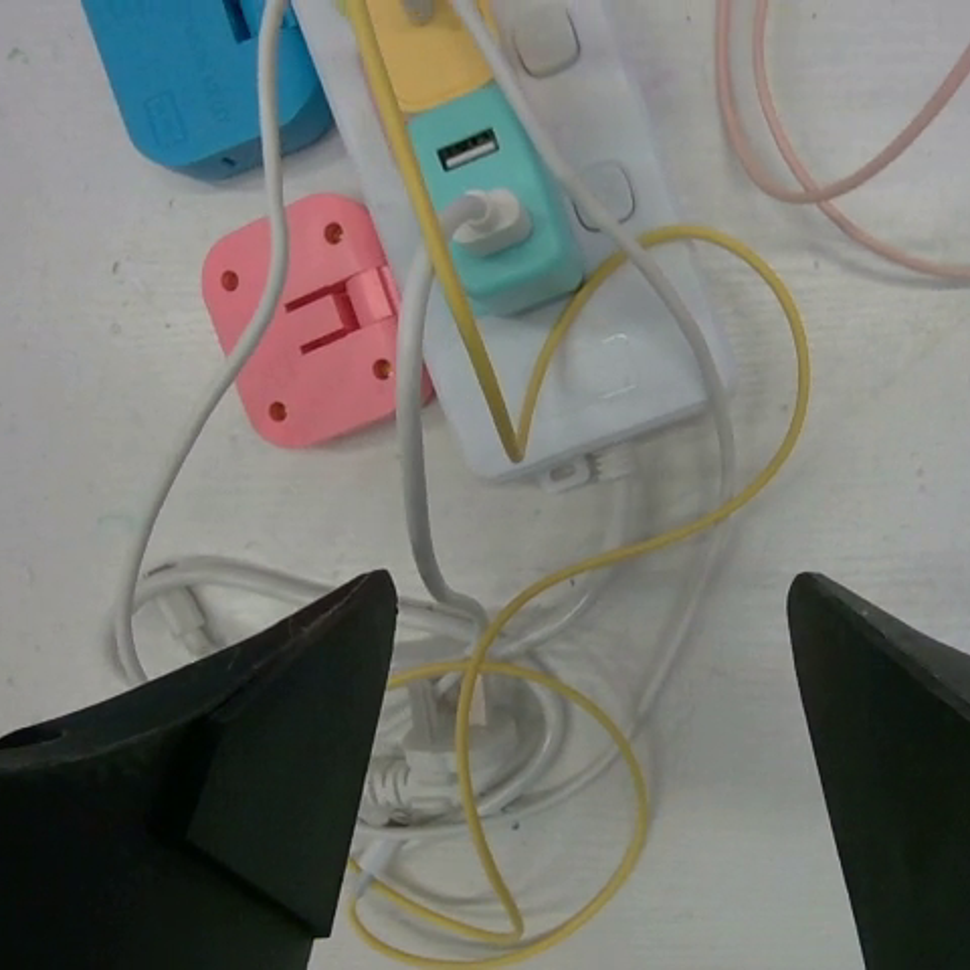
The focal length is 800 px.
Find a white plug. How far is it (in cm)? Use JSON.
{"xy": [504, 227], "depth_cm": 15.9}
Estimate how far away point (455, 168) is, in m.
0.164
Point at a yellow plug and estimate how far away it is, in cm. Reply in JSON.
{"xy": [435, 65], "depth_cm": 16.5}
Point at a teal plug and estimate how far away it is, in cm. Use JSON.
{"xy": [471, 142], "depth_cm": 16.3}
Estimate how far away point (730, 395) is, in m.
0.230
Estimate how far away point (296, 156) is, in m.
0.239
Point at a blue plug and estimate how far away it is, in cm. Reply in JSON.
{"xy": [180, 59], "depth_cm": 21.7}
